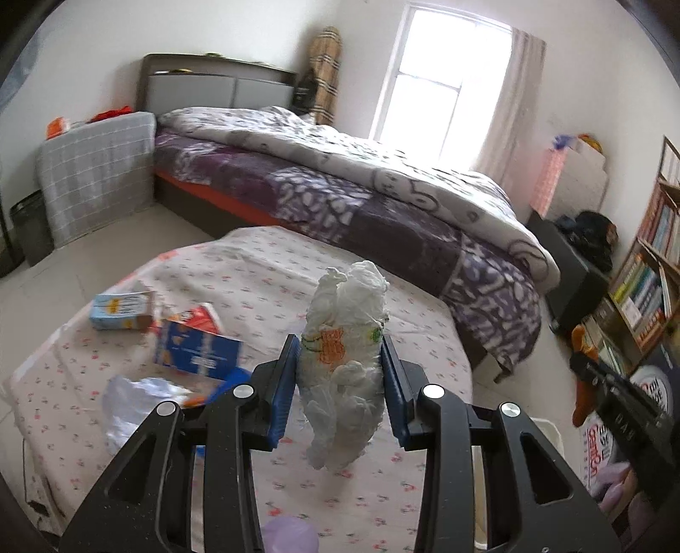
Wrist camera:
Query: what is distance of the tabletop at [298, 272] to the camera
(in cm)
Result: 48.0
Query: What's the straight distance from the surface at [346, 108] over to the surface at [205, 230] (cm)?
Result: 220.7
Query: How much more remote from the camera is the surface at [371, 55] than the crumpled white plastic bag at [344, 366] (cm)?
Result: 185.1
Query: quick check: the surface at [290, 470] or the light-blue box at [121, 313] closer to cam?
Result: surface at [290, 470]
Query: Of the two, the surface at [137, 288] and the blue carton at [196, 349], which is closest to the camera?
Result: blue carton at [196, 349]
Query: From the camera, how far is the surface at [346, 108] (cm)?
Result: 236.4
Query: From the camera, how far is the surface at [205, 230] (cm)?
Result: 99.1
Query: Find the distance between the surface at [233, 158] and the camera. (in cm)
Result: 79.5
